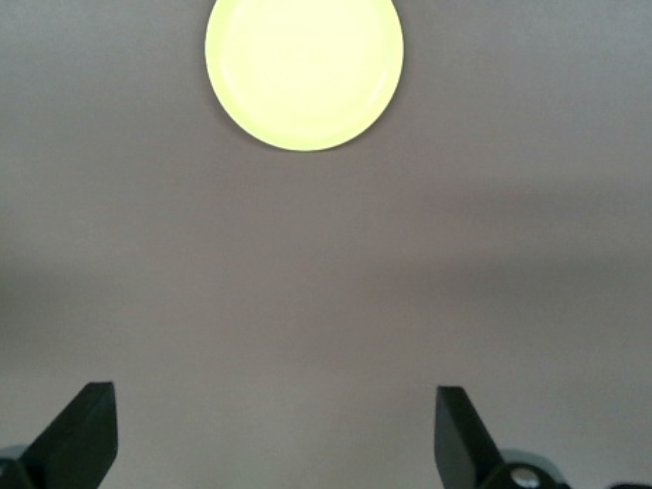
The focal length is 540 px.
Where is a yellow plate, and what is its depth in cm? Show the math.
Pixel: (303, 48)
Endpoints: (205, 49), (403, 49)
Apparent size = 403 − 205 = 198 px
True size ≈ 18.4 cm
Depth = focal length × true size ÷ apparent size = 540 × 18.4 ÷ 198 = 50.2 cm
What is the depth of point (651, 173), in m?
0.55
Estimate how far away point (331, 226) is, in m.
0.56
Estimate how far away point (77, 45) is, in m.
0.52
